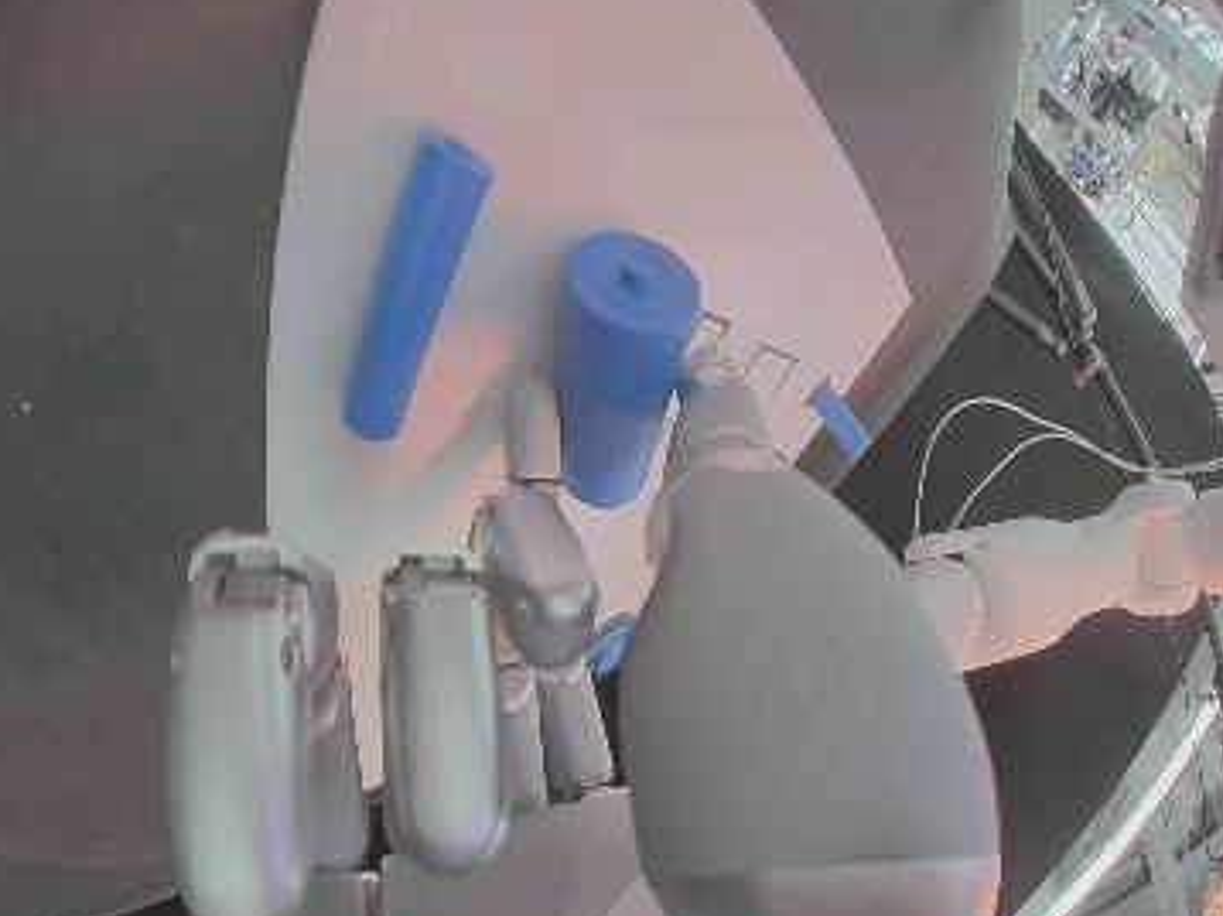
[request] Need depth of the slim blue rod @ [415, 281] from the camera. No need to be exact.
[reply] roughly 8 cm
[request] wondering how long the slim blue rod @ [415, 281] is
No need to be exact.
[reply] roughly 6 cm
